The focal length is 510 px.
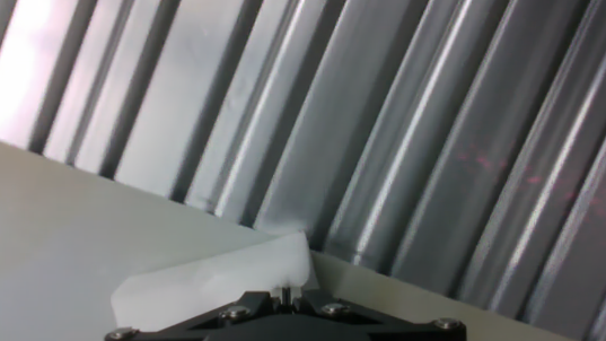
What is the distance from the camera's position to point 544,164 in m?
0.276

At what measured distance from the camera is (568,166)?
0.904 ft

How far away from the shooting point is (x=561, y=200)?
0.278 meters

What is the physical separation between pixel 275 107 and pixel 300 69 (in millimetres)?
24

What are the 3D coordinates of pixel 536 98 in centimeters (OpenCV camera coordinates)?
(12.3, -3.8, 27.1)

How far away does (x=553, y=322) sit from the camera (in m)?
0.286

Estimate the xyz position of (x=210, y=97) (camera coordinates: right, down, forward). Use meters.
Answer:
(-0.050, -0.039, 0.271)

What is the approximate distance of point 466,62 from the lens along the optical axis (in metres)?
0.269

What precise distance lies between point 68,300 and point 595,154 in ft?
0.973

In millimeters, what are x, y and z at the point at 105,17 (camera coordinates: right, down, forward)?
(-104, -80, 266)

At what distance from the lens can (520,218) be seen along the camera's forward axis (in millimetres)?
279

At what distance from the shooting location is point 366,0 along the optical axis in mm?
265

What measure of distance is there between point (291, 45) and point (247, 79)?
29 millimetres

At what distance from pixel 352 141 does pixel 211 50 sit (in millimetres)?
90

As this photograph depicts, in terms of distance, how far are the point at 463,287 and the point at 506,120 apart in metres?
0.094

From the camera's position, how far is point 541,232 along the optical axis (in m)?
0.280

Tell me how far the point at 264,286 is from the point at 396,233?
0.083 m

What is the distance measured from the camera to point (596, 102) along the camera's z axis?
271 millimetres
